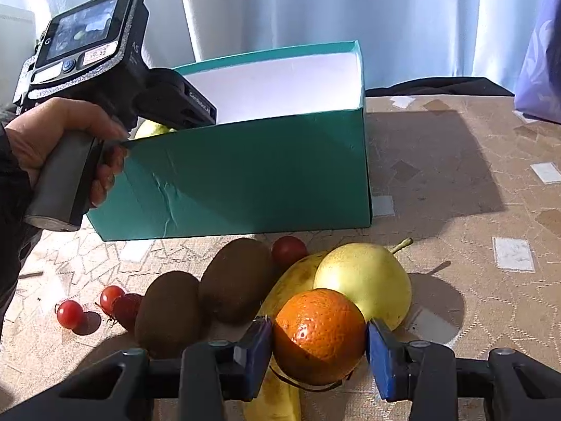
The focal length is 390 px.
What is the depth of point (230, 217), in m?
0.338
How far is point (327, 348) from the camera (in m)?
0.119
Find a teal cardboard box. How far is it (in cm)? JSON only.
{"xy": [282, 161], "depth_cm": 29.4}
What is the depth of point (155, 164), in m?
0.303
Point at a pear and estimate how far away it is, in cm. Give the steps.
Position in the image: (365, 271)
Opposite edges: (313, 283), (410, 284)
Size in the image = √((410 - 313)² + (284 - 283)²) = 97 px
Actual size ≈ 6.1 cm
Depth = focal length × actual size / size in the image = 390 × 6.1 / 97 = 24.5 cm
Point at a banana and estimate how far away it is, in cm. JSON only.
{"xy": [276, 407], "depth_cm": 19.9}
